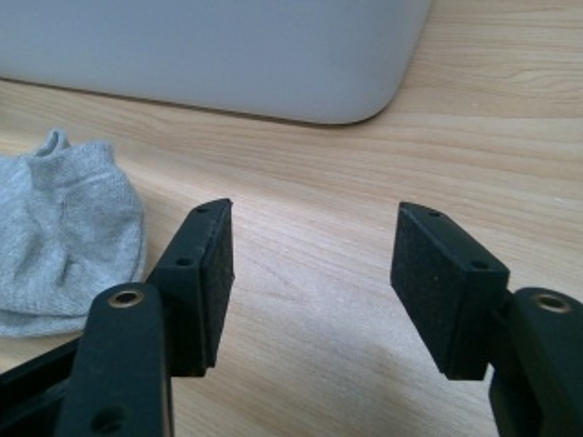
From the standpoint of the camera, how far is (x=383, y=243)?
0.148m

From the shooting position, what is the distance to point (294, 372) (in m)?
0.123

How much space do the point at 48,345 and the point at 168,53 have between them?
0.446 feet

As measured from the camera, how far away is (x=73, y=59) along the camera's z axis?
218mm

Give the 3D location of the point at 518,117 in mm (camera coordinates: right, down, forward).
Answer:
(103, -46, 181)

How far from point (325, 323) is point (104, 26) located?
0.566ft

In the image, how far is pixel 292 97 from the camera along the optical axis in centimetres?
18.0

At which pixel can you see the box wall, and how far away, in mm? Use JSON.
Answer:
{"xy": [197, 48], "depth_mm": 177}

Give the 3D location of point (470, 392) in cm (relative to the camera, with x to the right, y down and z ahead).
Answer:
(5.1, 5.0, 11.4)

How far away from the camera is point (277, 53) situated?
16.4cm

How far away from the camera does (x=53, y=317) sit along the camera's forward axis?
137 millimetres

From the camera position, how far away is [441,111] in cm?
18.9

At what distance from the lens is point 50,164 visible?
5.82 inches

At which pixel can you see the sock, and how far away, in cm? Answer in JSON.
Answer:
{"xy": [13, 243], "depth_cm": 15.3}

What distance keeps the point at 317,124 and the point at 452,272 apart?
13.4cm

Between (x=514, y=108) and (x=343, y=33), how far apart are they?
0.303 ft

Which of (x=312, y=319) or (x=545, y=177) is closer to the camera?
(x=312, y=319)

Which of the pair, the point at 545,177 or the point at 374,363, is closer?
the point at 374,363

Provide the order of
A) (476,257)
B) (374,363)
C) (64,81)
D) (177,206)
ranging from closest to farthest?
(476,257), (374,363), (177,206), (64,81)
